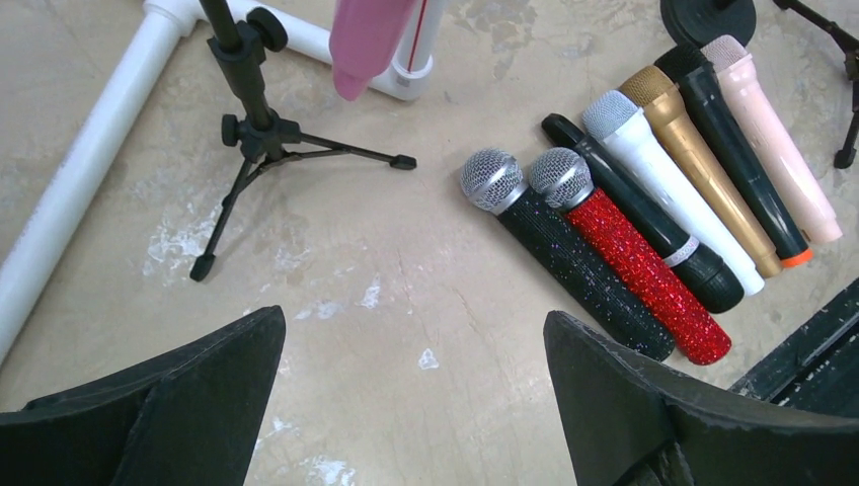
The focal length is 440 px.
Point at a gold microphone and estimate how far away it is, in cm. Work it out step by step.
Position in the image: (648, 88)
Endpoints: (636, 74), (780, 262)
Span in pixels = sqrt((780 - 636)**2 + (262 - 74)**2) = 237 px
True span ~ 22.8 cm
Depth = focal length * true span / span in pixels = 440 * 22.8 / 237 = 42.3 cm
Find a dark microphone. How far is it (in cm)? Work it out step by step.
Position in the image: (496, 189)
Endpoints: (470, 157), (667, 355)
Span in pixels = sqrt((667 - 470)**2 + (355 - 157)**2) = 279 px
True span ~ 23.3 cm
Depth = focal length * true span / span in pixels = 440 * 23.3 / 279 = 36.7 cm
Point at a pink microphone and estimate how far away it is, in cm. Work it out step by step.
Position in the image: (371, 20)
Endpoints: (332, 28), (393, 55)
Span in pixels = sqrt((393 - 332)**2 + (55 - 28)**2) = 67 px
True span ~ 3.1 cm
Depth = focal length * true span / span in pixels = 440 * 3.1 / 67 = 20.4 cm
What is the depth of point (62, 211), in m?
0.30
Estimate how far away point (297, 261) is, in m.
0.35
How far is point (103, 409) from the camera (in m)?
0.07
